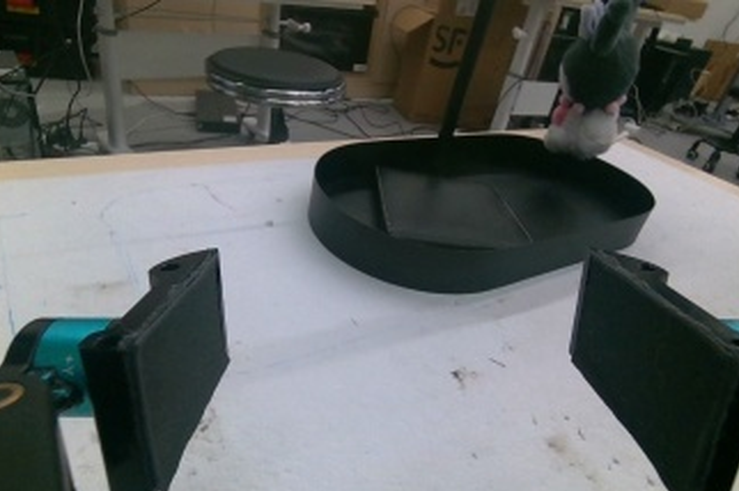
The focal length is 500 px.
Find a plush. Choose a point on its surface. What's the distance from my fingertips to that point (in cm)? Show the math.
Where the fingertips would meet: pixel (398, 308), depth ≈ 11.4 cm
Plush: pixel (600, 60), depth ≈ 39.2 cm
Ahead = object depth - fingertip depth = 39.2 - 11.4 = 27.8 cm
Right of the fingertips ≈ 18.4 cm
Down from the fingertips ≈ -17.8 cm
Total distance = √(ahead² + right² + down²) = √(27.8² + 18.4² + (-17.8)²) = 37.8 cm
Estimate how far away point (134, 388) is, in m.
0.068
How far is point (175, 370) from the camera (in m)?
0.079
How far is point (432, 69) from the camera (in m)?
2.508
